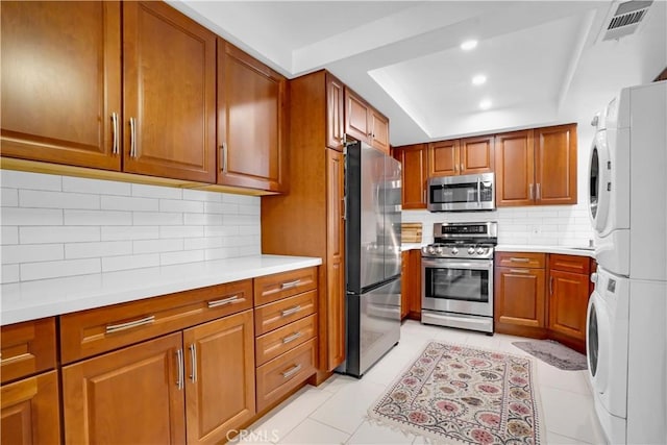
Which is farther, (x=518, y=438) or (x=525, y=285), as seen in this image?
(x=525, y=285)

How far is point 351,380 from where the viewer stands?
236 centimetres

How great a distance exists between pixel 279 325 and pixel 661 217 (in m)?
1.98

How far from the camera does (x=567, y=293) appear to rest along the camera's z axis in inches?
115

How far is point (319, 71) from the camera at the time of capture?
2.22 m

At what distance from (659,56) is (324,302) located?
271cm

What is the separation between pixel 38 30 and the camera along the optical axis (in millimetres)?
1150

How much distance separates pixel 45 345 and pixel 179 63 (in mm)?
1378

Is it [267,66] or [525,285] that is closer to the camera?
[267,66]

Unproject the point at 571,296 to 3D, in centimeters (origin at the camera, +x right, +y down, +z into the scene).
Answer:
(220, 68, 289)

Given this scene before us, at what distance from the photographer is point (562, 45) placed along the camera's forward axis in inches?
87.0

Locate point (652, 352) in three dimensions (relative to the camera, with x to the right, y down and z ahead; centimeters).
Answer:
(148, 60, 145)

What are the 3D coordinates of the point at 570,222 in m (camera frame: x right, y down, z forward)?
(2.65, 0.00, 3.51)

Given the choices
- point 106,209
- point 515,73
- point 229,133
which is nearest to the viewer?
point 106,209

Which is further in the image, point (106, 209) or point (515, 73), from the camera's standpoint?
point (515, 73)

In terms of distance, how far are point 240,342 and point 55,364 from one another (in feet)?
2.52

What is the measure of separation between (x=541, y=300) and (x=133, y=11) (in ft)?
12.7

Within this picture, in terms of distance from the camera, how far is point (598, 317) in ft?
5.76

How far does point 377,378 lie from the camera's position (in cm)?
239

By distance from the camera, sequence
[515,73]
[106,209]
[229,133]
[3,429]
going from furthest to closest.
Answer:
1. [515,73]
2. [229,133]
3. [106,209]
4. [3,429]

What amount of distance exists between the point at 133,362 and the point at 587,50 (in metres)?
2.91

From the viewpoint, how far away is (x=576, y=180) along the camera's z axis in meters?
3.35

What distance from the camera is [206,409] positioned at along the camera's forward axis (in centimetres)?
146
